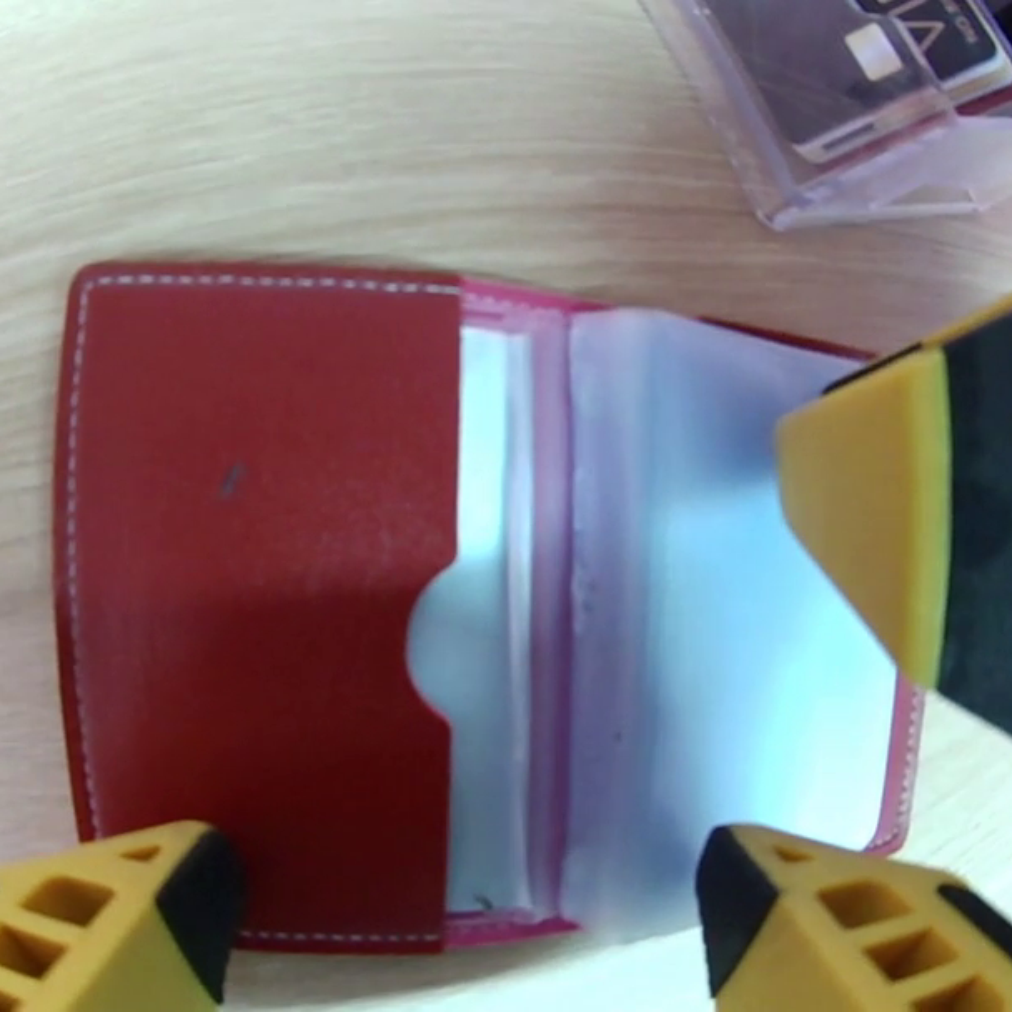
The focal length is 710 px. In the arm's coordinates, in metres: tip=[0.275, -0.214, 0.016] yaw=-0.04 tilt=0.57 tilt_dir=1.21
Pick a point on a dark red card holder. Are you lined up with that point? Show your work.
Dark red card holder: at (250, 583)
Where the gripper would land: (461, 842)
Error right in the image ≈ -0.031 m
Error up in the image ≈ 0.040 m
Image right, in the arm's axes = (cos(yaw), sin(yaw)) = (cos(-0.04), sin(-0.04)) = (0.999, -0.040)
Image up, in the arm's axes = (-sin(yaw), cos(yaw)) = (0.040, 0.999)
Move = error right * image right + error up * image up = -0.031 * (0.999, -0.040) + 0.040 * (0.040, 0.999) = (-0.029, 0.041) m
Goal = tip + move = (0.275, -0.214) + (-0.029, 0.041) = (0.246, -0.173) m
Distance to move = sqrt((-0.029)^2 + 0.041^2) = 0.050 m
Lined up (within 0.02 m)? 0.050 >= 0.02, so no
